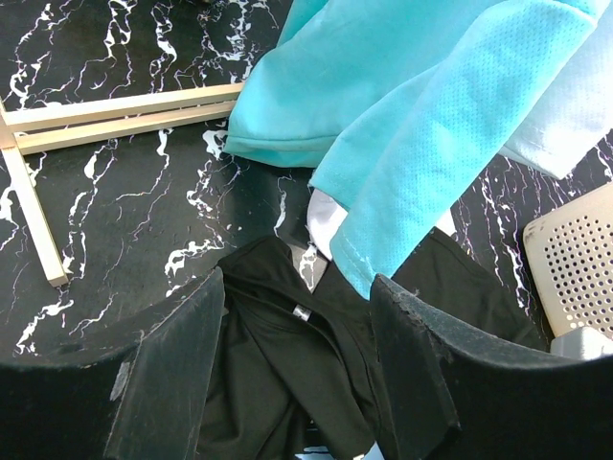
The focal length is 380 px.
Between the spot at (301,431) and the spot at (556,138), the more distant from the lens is the spot at (301,431).
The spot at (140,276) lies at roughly 34.2 centimeters from the camera.
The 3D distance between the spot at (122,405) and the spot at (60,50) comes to 46.1 centimeters.
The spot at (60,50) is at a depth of 39.9 centimeters.
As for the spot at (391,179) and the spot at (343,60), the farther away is the spot at (343,60).
